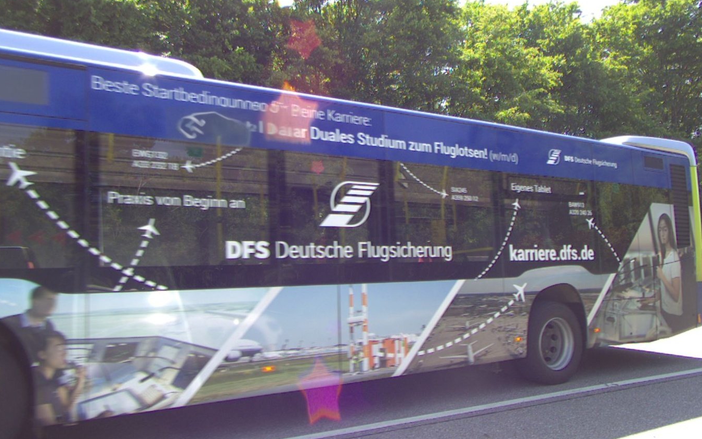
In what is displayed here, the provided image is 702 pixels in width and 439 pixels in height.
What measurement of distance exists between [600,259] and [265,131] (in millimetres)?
4615

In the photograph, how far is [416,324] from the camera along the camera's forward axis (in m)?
5.06

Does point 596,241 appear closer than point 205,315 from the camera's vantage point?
No

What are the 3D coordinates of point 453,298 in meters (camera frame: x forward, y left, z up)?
(5.32, -1.05, -0.78)

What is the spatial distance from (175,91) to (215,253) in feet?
4.20

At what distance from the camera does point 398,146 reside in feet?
16.8

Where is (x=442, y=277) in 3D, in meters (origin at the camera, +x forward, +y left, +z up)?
(5.20, -0.92, -0.56)

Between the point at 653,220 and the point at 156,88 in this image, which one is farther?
the point at 653,220

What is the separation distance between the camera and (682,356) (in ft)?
24.9

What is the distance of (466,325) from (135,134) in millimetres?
3638

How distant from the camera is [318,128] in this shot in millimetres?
4667

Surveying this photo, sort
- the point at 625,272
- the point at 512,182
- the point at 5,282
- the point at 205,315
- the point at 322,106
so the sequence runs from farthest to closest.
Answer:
the point at 512,182
the point at 625,272
the point at 322,106
the point at 205,315
the point at 5,282

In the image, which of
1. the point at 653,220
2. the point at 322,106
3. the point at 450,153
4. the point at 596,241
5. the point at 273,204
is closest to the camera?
the point at 273,204

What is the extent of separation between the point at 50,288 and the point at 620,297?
21.3 ft

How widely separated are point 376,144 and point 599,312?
3728 mm

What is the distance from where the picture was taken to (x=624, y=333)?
6790 millimetres

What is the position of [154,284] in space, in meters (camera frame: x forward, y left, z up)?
(3.89, 1.53, -0.49)

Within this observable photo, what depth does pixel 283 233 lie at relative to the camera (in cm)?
531

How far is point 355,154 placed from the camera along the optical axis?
4.85 metres

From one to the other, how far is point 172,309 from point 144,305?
0.20 m

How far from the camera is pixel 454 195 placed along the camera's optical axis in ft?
28.1

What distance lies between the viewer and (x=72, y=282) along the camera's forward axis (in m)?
3.50

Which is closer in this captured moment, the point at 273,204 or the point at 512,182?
the point at 273,204
